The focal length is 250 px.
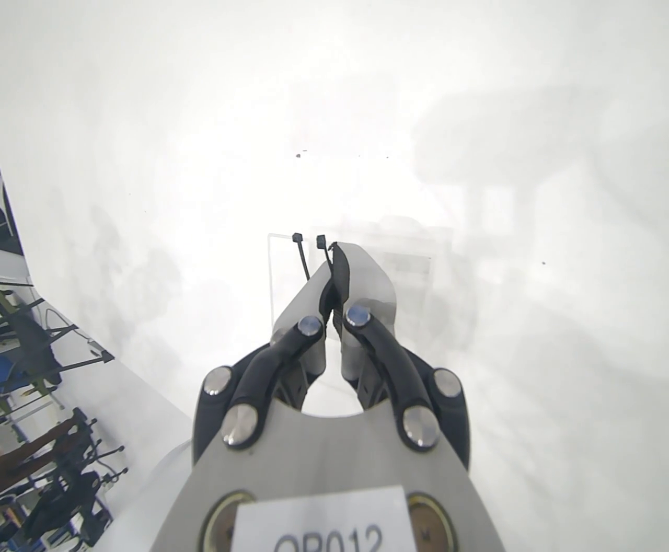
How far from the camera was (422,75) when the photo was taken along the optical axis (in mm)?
118

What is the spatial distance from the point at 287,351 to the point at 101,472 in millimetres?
5672

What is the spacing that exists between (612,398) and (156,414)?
325.6 centimetres

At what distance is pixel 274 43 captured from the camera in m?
0.144

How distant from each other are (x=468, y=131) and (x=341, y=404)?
0.216 m

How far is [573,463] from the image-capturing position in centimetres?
14.2

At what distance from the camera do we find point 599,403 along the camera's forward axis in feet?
0.421

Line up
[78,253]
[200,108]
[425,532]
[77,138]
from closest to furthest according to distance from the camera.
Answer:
1. [425,532]
2. [200,108]
3. [77,138]
4. [78,253]

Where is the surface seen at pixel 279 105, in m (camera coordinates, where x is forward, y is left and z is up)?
(0.154, 0.039, 0.105)

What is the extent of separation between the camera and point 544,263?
12.1 cm

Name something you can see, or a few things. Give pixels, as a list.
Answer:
- clear plastic sheet (273, 282)

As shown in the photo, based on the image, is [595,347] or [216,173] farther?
[216,173]

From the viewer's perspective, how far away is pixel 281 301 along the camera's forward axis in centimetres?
20.1

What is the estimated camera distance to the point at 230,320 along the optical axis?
0.235 metres

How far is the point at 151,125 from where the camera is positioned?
207 millimetres

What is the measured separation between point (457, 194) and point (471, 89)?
0.158 feet

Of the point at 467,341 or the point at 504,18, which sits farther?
the point at 467,341

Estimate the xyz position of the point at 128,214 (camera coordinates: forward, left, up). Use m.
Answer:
(0.259, 0.237, 0.057)
